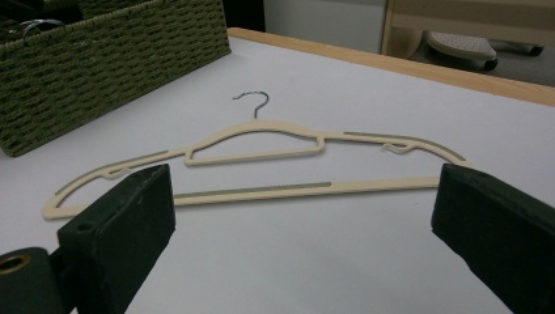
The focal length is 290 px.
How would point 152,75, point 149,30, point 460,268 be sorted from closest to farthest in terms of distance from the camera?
point 460,268 < point 149,30 < point 152,75

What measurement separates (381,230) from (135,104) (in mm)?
388

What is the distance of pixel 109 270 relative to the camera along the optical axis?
6.1 cm

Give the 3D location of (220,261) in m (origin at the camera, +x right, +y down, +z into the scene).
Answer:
(-0.044, 0.081, 0.219)

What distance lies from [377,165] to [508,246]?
21.6 centimetres

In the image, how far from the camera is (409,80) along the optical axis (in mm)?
397

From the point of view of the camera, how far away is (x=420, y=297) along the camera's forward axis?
18.5cm

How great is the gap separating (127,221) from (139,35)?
16.73 inches

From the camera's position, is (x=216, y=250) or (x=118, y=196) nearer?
(x=118, y=196)

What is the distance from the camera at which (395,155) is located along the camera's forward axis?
0.288 meters

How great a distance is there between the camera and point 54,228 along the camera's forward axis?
26.0cm

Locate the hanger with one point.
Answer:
[262,140]

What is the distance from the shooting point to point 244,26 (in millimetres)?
1449

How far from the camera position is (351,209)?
0.798ft

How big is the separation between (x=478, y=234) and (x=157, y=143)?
339mm

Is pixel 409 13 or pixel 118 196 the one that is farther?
pixel 409 13

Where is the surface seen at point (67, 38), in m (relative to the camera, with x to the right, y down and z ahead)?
(-0.259, -0.146, 0.349)

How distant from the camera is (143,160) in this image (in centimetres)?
32.1

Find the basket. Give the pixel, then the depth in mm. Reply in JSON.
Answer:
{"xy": [118, 64], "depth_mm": 403}
